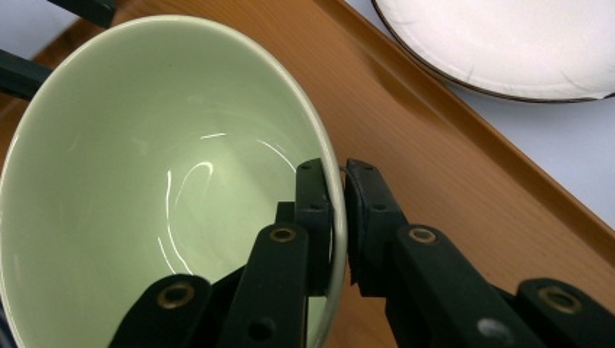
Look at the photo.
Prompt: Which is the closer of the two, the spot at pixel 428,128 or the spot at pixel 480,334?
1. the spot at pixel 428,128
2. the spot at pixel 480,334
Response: 2

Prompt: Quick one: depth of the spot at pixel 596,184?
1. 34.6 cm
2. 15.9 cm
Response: 2

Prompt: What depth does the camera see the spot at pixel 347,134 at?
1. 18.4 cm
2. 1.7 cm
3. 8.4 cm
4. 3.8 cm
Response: 1

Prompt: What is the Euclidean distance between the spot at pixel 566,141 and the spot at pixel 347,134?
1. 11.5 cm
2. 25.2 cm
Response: 1

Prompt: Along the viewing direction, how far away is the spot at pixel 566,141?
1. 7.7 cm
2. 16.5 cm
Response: 2

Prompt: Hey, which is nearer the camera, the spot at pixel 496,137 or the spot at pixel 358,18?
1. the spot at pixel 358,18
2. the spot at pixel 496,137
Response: 2

